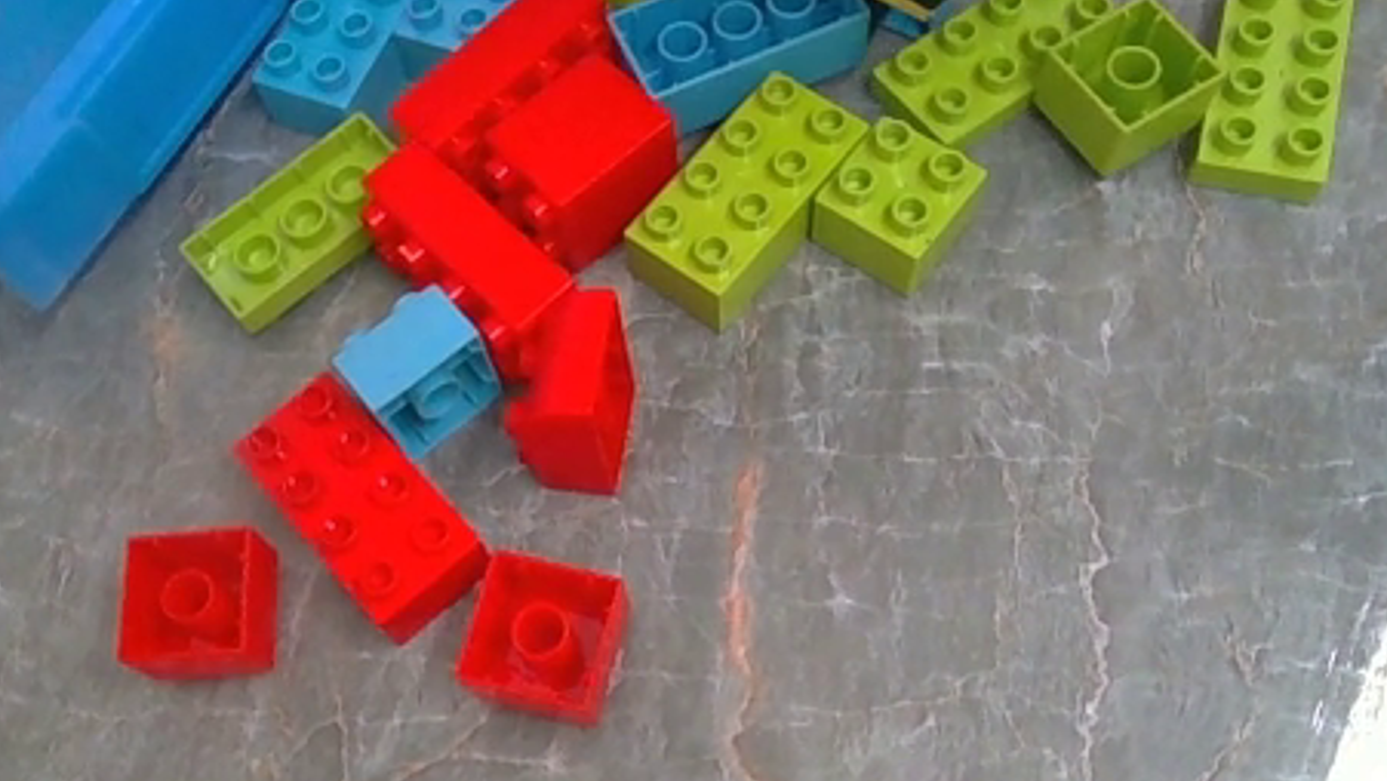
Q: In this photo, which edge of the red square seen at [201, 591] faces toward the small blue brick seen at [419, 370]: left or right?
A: Right
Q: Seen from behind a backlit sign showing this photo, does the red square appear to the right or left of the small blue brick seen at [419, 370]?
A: Right
